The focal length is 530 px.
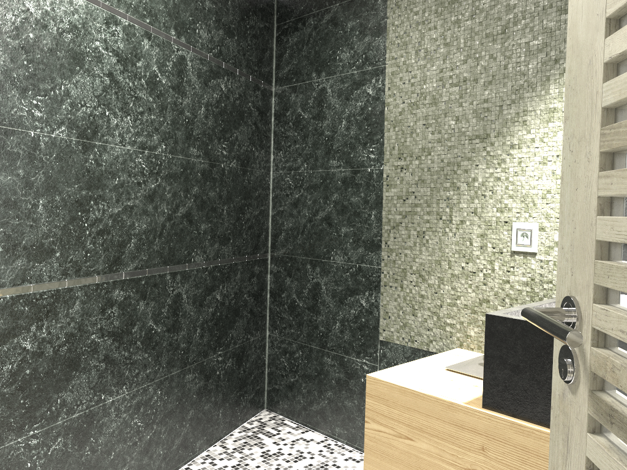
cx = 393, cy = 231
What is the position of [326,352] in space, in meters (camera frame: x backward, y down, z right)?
(-3.27, 0.74, -0.41)

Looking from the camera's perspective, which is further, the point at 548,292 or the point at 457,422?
the point at 548,292

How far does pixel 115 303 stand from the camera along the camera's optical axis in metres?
2.32

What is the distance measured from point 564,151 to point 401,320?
2.04 m

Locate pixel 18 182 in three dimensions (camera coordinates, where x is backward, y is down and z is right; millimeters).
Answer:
(-1864, -169, -1307)

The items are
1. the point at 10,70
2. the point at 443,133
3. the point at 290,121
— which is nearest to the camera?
the point at 10,70

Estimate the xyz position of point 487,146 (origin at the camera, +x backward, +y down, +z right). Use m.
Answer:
(-2.51, -0.40, 0.44)

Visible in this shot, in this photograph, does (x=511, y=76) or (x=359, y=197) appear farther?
(x=359, y=197)

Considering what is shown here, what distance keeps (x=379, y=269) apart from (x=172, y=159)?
1.21 m

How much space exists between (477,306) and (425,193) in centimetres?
64

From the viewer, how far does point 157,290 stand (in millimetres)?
2579

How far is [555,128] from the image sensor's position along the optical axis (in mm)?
2285

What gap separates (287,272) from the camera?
3.52m

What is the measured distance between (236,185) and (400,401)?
1793 millimetres

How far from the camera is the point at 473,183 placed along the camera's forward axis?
2558mm

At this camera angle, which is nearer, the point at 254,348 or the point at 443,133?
the point at 443,133

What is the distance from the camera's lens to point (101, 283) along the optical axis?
7.36 ft

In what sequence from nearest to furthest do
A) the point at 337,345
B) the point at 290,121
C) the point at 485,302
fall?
the point at 485,302, the point at 337,345, the point at 290,121

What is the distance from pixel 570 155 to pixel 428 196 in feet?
6.05

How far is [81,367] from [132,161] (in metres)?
0.89

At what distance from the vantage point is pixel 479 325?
2.54 m

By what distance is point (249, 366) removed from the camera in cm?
346

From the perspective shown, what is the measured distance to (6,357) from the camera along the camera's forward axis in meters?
1.85
